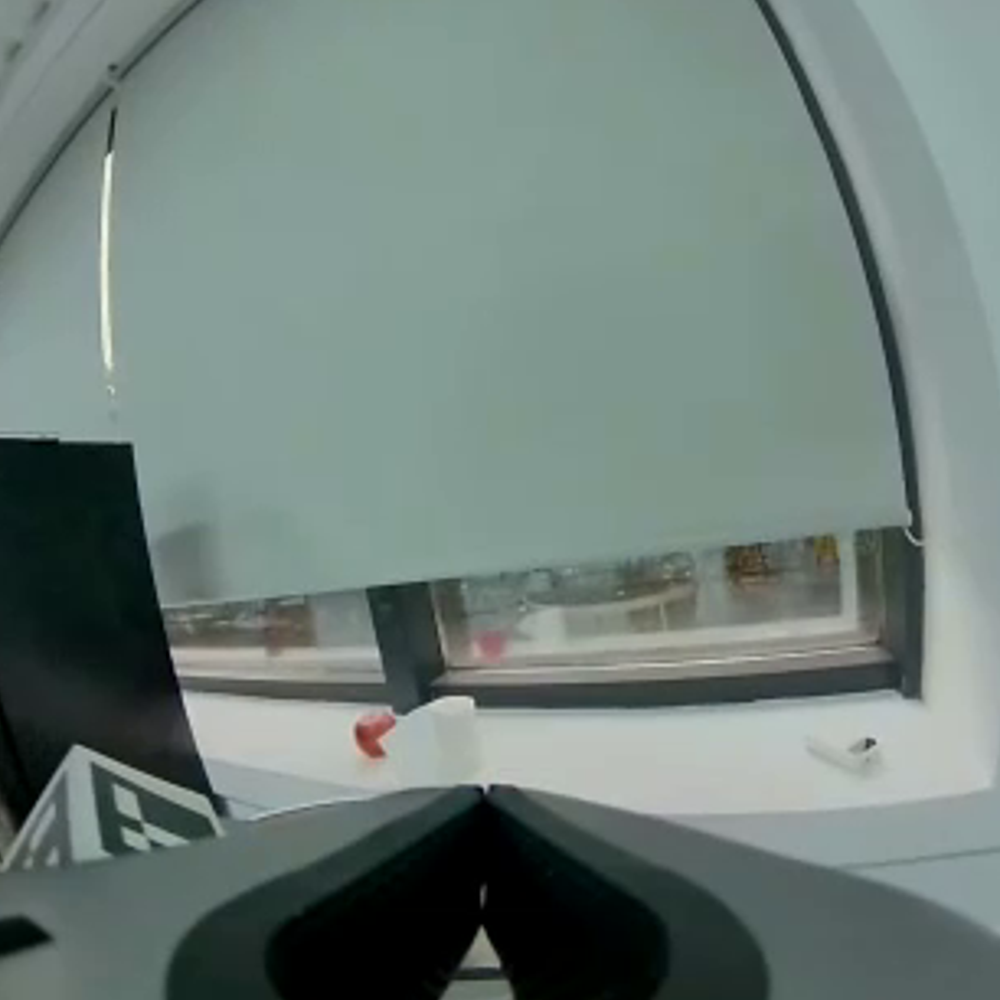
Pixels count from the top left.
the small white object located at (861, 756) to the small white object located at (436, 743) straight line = 60 centimetres.
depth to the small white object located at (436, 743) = 74 centimetres.
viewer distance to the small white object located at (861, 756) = 52 centimetres.
